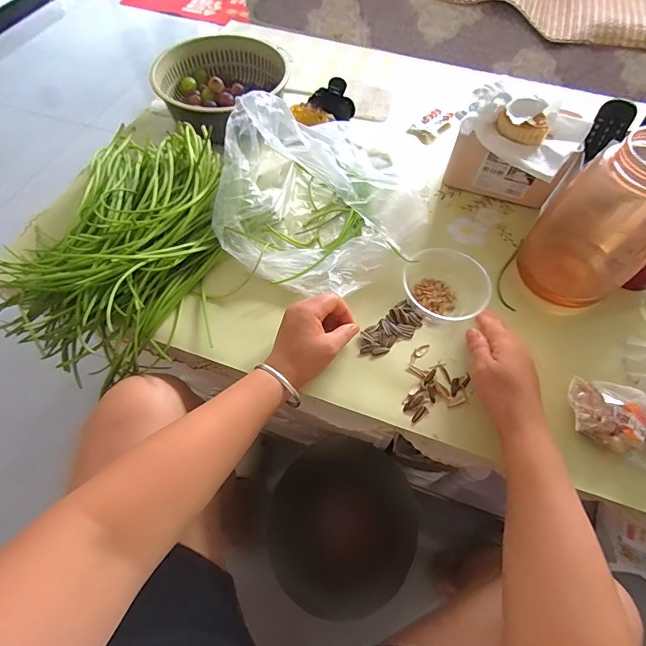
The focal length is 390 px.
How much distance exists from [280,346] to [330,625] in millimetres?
595

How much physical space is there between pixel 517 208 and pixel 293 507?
2.131 ft

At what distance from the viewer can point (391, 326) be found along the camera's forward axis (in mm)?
499

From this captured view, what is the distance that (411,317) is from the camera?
1.665ft

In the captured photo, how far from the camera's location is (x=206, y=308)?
1.659ft

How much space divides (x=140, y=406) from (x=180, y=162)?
33.3 cm

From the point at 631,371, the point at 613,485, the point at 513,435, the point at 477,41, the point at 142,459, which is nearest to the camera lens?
the point at 142,459

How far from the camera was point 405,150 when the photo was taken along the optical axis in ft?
2.21

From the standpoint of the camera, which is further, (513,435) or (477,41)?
(477,41)

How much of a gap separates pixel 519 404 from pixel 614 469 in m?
0.15

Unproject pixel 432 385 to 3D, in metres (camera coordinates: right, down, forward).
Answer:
(0.129, 0.074, 0.461)

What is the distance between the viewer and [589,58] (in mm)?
1066

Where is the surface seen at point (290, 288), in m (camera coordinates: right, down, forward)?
(-0.044, -0.047, 0.520)

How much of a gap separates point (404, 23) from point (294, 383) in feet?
3.89

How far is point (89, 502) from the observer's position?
28.6 centimetres

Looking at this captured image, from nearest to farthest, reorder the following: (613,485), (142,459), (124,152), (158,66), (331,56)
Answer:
(142,459), (613,485), (124,152), (158,66), (331,56)

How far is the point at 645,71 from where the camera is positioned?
104.9cm

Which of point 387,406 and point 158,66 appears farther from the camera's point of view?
point 158,66

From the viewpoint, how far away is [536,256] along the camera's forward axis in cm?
52.3

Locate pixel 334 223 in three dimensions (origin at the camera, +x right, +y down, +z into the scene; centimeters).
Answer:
(1.7, -15.1, 58.9)

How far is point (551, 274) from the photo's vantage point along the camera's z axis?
0.52 meters

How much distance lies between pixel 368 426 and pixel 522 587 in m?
0.21

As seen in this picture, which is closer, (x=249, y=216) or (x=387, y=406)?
(x=387, y=406)
